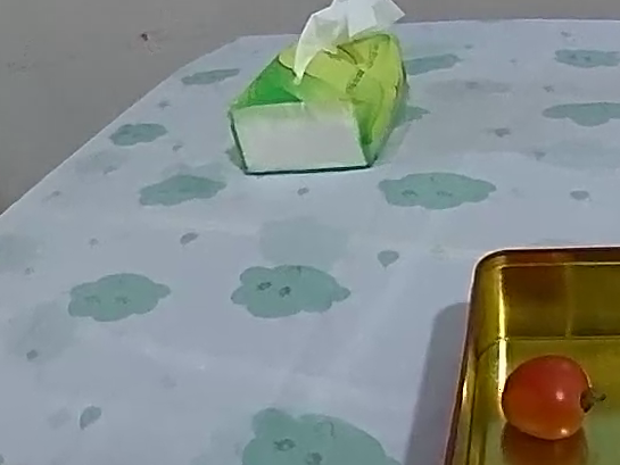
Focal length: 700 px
Input: If a push sent the green tissue pack sliding toward the red tomato near (x=550, y=393), which direction would it head from the camera's viewpoint, left or right?
Output: right
Input: Would it be wrong to deny that the red tomato near (x=550, y=393) is to the right of the green tissue pack, from the camera's perspective?
Output: yes
Input: Compared with the red tomato near (x=550, y=393), is the green tissue pack the object that calls for a narrower grip from the robot hand?
Output: no
Input: The left gripper takes the red tomato near (x=550, y=393) and the right gripper takes the green tissue pack, both held across their width. Which gripper is opened further, right arm or left arm?
Output: right arm
Input: Suppose a depth sensor read the red tomato near (x=550, y=393) as exactly as far away as the green tissue pack, and the reading for the green tissue pack was accurate. Was the reading for the red tomato near (x=550, y=393) too high or too low?
Output: too high
Input: Which of the green tissue pack or the red tomato near (x=550, y=393) could the wrist camera touch with a shorter straight move?
Output: the red tomato
